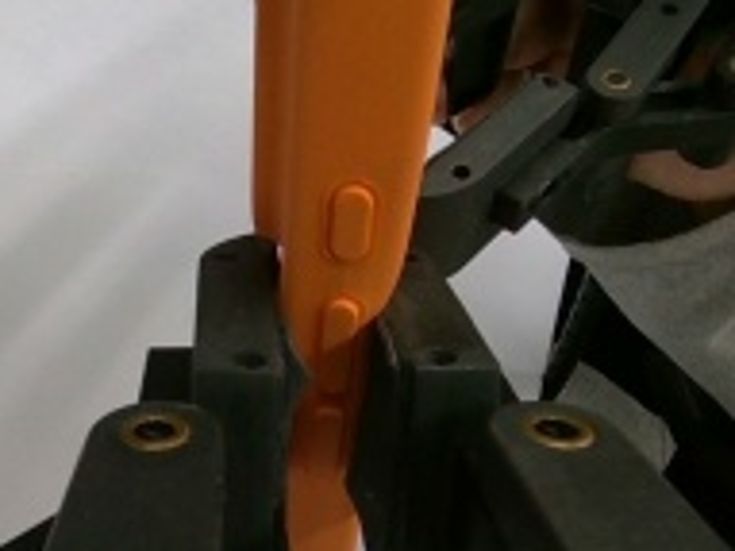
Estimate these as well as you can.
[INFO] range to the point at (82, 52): 38 cm.
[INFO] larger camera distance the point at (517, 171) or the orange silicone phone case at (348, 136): The point at (517, 171).
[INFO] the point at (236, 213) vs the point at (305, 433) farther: The point at (236, 213).
